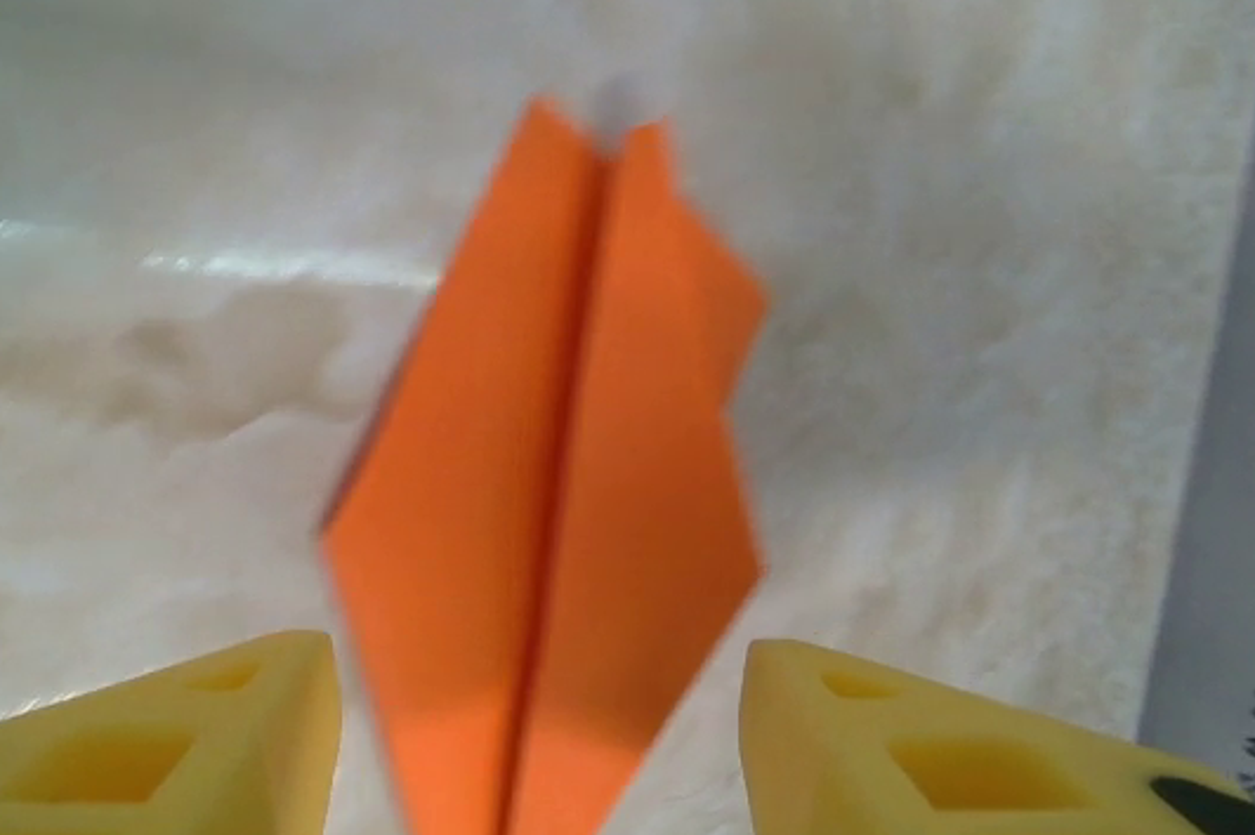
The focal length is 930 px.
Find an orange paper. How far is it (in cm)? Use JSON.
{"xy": [541, 543], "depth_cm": 21.1}
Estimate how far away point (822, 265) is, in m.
0.268
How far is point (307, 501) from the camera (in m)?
0.173
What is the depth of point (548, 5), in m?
0.190
